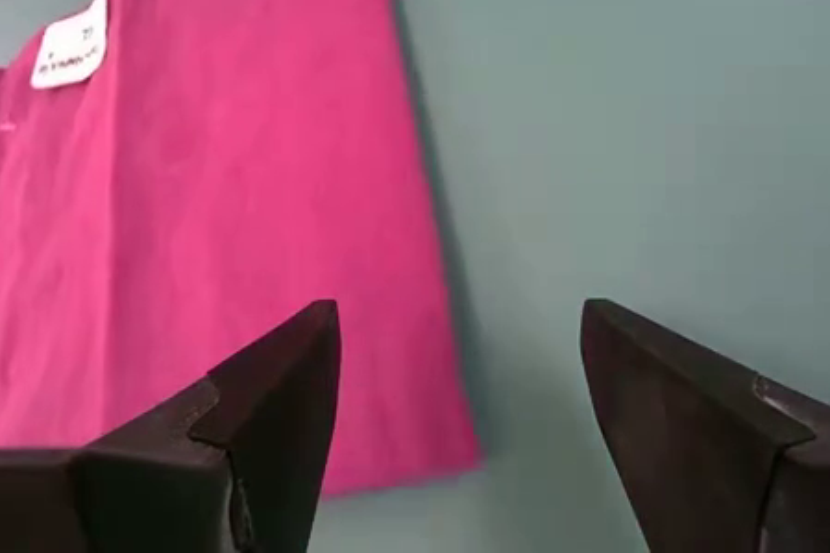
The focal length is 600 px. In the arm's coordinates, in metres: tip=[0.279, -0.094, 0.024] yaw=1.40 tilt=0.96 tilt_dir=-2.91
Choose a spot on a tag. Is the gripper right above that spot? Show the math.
Tag: at (71, 39)
Spot straight below the gripper: (514, 368)
Offset right in the image ~ -0.199 m
Offset up in the image ~ 0.182 m
Image right, in the arm's axes = (cos(yaw), sin(yaw)) = (cos(1.40), sin(1.40)) = (0.170, 0.985)
Image up, in the arm's axes = (-sin(yaw), cos(yaw)) = (-0.985, 0.170)
Move = offset right * image right + offset up * image up = -0.199 * (0.170, 0.985) + 0.182 * (-0.985, 0.170) = (-0.213, -0.165) m
Goal = tip + move = (0.279, -0.094) + (-0.213, -0.165) = (0.066, -0.259) m
Length of the move = sqrt((-0.213)**2 + (-0.165)**2) = 0.269 m
Lined up (within 0.02 m)? 0.269 >= 0.02, so no
